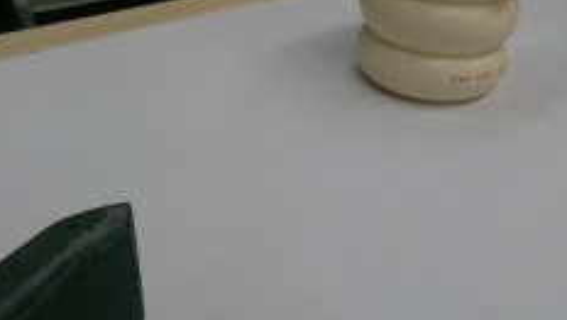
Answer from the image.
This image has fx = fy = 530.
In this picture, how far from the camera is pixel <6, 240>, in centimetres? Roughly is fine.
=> 24 cm
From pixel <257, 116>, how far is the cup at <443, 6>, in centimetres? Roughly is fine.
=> 13 cm
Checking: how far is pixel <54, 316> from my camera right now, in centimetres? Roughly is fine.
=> 7 cm
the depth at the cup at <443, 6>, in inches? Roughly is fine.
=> 12 in
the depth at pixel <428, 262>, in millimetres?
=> 224 mm
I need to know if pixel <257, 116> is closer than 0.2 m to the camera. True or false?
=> false
